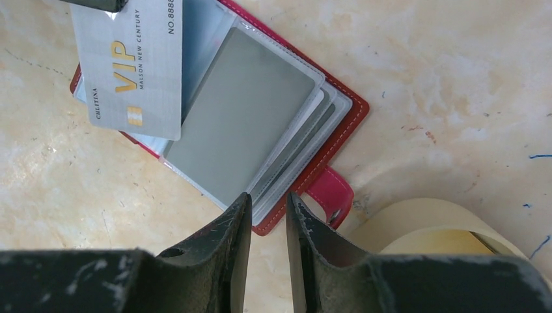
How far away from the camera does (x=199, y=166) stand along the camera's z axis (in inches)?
6.43

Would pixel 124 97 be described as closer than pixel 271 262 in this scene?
Yes

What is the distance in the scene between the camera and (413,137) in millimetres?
155

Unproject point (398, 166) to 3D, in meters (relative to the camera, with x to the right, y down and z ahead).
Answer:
(0.069, 0.005, 0.160)

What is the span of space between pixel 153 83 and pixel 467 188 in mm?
183

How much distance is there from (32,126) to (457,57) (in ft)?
0.888

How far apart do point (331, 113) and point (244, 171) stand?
0.056 m

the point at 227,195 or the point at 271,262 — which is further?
the point at 271,262

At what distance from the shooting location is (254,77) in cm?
14.7

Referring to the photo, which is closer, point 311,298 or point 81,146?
point 311,298

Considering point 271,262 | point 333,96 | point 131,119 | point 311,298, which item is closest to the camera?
point 311,298

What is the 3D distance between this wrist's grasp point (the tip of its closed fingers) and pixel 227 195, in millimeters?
28

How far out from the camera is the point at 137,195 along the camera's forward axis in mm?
194

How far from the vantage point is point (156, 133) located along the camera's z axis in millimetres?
165

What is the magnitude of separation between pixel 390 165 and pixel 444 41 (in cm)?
7.0

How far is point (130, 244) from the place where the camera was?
20.4 centimetres

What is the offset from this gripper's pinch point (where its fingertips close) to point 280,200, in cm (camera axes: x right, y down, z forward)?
(0.6, 0.4, 1.9)

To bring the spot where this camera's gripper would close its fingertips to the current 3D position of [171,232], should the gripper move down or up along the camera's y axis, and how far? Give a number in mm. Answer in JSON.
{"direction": "down", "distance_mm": 31}

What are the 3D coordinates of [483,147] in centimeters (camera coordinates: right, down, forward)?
(11.2, -0.6, 15.0)

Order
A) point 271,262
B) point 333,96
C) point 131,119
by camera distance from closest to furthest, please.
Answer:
1. point 333,96
2. point 131,119
3. point 271,262

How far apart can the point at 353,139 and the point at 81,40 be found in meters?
0.154

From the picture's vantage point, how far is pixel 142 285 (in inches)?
1.38

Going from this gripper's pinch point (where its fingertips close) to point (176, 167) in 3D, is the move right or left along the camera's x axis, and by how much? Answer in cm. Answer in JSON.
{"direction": "left", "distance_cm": 5.5}

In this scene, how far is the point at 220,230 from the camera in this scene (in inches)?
3.62

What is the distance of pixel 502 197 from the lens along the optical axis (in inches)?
6.08

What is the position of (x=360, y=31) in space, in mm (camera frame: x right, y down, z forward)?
(44, -67, 147)

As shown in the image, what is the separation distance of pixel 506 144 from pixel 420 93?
0.053 m
